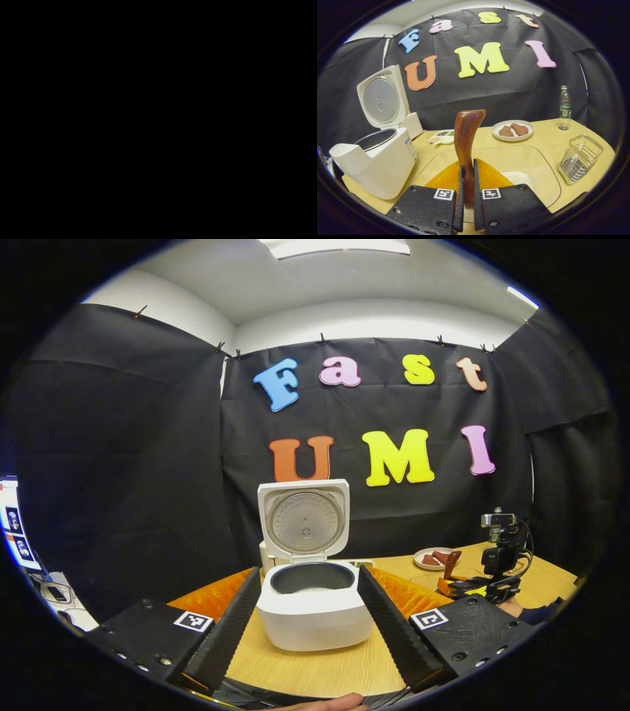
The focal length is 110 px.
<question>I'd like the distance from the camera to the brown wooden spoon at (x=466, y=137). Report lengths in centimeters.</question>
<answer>9.3</answer>
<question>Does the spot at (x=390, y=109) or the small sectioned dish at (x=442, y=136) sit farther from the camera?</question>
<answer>small sectioned dish at (x=442, y=136)</answer>
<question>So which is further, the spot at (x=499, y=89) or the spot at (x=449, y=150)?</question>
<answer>spot at (x=499, y=89)</answer>
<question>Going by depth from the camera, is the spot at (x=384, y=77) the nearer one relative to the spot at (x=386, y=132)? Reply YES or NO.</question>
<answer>YES</answer>
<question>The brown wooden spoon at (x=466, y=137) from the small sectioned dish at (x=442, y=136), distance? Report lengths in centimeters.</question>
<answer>50.5</answer>
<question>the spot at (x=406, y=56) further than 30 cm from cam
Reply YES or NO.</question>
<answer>YES</answer>
